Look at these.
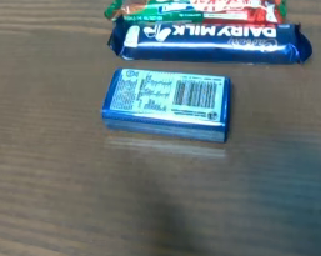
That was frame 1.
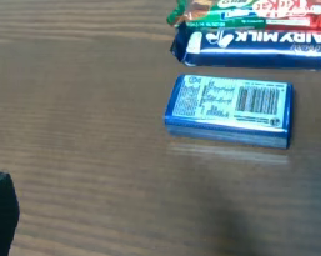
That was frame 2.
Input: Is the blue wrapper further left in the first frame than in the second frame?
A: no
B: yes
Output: B
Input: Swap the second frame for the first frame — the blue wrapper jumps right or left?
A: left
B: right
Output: A
